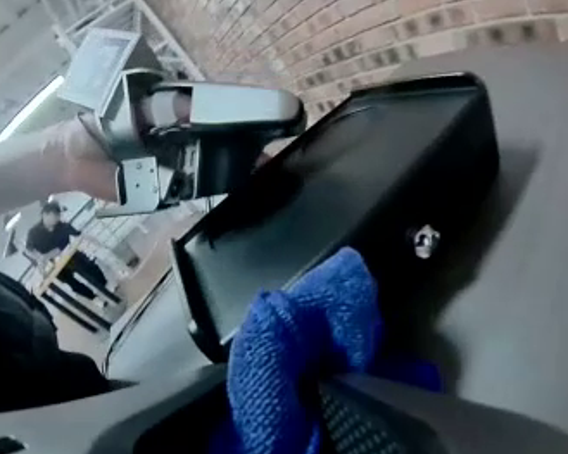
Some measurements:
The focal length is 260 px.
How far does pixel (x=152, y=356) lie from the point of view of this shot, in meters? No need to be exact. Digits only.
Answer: 0.24
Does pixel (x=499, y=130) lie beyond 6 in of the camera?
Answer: yep
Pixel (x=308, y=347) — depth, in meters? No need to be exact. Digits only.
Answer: 0.09
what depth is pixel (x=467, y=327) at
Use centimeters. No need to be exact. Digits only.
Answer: 12
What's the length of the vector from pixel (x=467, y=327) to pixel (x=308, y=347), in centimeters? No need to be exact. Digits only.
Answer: 10
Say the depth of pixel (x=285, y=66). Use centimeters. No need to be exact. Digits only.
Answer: 105
